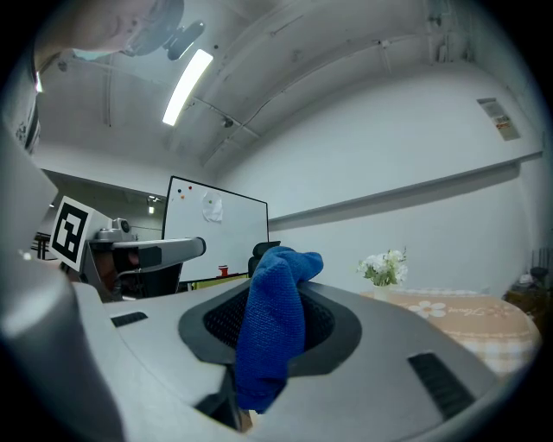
From where the picture was taken, the blue cloth at (x=274, y=323) is about 0.07 meters away.
Seen from the camera, point (x=219, y=277) lies at a depth of 1.10 meters.
From the camera's viewpoint, the closer of point (x=177, y=172) and point (x=203, y=166) is point (x=177, y=172).
Relative to the camera, point (x=335, y=215) sits at a depth of 1.36 meters.
The depth of point (x=220, y=154) is 2.70 meters.
From the viewpoint of this photo, point (x=180, y=148) is 2.44 meters away.
From where the picture was taken, point (x=306, y=238) is about 1.56 meters away.
